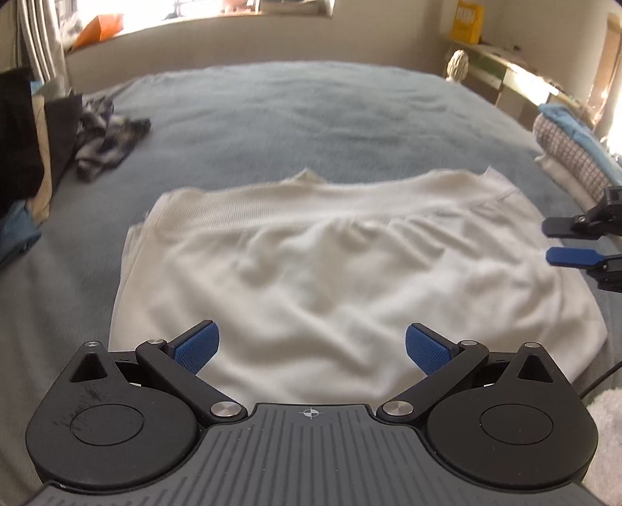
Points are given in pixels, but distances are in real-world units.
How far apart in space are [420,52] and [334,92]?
1.314m

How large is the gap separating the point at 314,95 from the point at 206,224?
424mm

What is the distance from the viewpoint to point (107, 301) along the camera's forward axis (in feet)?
0.641

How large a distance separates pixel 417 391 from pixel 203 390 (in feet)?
0.184

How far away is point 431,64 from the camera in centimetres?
140.5

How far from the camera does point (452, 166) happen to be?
0.392 meters

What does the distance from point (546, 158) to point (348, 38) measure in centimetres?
127.1

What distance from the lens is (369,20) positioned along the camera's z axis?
1.184 meters

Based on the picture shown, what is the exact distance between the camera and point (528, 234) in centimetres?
28.3

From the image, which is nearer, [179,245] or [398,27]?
[179,245]

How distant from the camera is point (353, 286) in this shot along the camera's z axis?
8.56 inches

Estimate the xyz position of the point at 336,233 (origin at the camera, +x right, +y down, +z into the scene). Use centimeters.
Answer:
(2.1, -1.5, 25.3)

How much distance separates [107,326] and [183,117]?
0.386 m

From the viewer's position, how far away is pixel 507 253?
0.832 feet

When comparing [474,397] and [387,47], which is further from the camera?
[387,47]

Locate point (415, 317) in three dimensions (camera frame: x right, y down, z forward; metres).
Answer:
(0.076, 0.049, 0.199)

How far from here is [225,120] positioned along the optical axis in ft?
1.365

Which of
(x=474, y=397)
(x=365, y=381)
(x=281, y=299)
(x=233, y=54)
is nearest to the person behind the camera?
(x=474, y=397)

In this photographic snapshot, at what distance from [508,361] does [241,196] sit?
0.255 m

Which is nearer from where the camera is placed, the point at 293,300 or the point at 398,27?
the point at 293,300

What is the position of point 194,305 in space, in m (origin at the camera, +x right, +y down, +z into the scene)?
(-0.084, 0.039, 0.188)

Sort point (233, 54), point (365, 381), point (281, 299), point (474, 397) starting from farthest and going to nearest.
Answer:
point (233, 54) > point (281, 299) > point (365, 381) > point (474, 397)

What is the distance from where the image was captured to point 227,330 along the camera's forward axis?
0.589 feet
